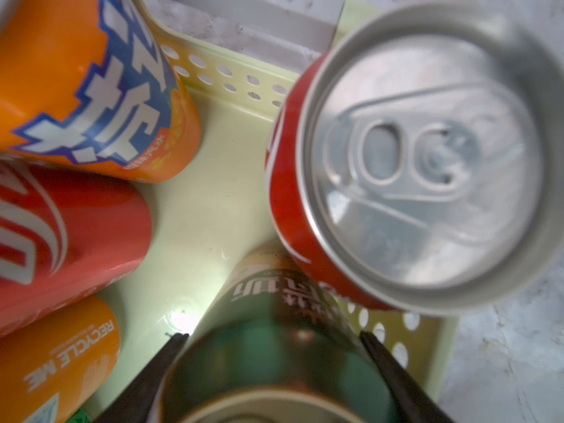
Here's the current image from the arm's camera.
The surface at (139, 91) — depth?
Roughly 0.078 m
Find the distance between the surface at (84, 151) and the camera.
Roughly 0.077 m
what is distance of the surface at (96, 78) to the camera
Roughly 0.061 m
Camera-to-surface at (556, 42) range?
Roughly 0.168 m
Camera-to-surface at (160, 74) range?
Roughly 0.089 m
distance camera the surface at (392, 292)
Roughly 0.045 m
